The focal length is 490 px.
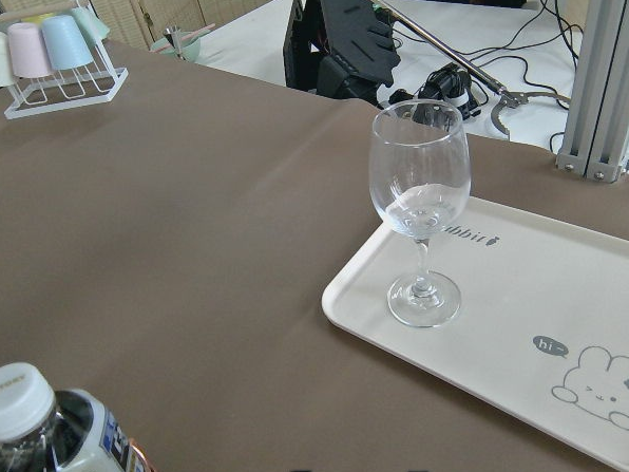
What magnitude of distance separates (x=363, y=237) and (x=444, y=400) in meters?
0.211

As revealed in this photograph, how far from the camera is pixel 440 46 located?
1.016m

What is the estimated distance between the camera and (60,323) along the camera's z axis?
54.1 cm

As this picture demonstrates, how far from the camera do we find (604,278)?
45.2 centimetres

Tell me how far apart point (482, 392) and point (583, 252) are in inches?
7.54

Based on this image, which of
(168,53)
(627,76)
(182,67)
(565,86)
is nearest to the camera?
(627,76)

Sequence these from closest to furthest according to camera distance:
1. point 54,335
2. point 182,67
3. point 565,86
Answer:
1. point 54,335
2. point 565,86
3. point 182,67

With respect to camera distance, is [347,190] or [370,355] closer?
[370,355]

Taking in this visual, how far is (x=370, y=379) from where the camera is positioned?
16.66 inches

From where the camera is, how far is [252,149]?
73.6 cm

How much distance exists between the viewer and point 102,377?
0.476 metres

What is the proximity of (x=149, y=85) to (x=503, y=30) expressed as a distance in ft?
2.656

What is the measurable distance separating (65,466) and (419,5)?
1.396m

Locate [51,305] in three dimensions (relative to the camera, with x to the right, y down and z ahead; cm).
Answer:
(-30.3, 8.0, 56.5)

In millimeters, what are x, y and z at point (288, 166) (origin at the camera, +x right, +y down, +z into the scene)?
(-36, -98, 686)

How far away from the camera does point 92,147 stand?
2.730 ft

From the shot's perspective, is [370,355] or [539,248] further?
[539,248]

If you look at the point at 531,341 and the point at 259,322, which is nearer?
the point at 531,341

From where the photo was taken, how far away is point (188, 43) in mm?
1260

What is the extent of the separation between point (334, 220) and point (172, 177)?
10.84 inches

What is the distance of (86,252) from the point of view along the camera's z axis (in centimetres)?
62.4

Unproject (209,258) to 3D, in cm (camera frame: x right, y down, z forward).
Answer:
(-12.3, 2.6, 57.5)

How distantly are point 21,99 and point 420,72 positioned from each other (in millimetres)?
842
